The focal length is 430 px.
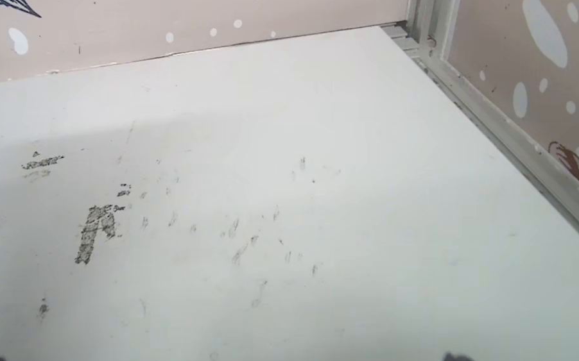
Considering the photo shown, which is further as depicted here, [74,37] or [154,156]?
[74,37]

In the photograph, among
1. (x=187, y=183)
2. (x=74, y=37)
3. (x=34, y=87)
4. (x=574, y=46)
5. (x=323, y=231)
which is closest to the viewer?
(x=323, y=231)

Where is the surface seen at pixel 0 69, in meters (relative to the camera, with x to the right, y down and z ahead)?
(-0.323, -0.115, 0.434)

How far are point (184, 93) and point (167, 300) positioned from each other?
0.662 ft

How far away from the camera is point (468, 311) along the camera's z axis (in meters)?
0.241

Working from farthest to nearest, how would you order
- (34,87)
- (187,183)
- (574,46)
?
(34,87), (574,46), (187,183)

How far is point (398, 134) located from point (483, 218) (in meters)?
0.086

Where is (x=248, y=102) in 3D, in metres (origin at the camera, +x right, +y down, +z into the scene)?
(-0.038, -0.065, 0.374)

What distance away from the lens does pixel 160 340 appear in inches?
8.77

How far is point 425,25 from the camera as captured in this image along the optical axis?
0.497 meters

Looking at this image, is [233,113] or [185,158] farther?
[233,113]

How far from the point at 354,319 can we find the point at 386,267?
0.037 metres

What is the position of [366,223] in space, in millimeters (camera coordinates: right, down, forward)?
(45, 23, 280)

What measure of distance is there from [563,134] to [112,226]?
1.163 ft

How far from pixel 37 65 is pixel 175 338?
36.9cm

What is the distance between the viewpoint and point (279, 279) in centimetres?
25.0

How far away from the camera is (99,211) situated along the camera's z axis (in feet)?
0.925

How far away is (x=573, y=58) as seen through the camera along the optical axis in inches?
13.84

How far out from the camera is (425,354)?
22.4 centimetres

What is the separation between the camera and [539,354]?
22.7cm

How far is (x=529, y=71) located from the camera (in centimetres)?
39.9

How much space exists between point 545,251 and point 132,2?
412mm

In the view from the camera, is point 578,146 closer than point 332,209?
No
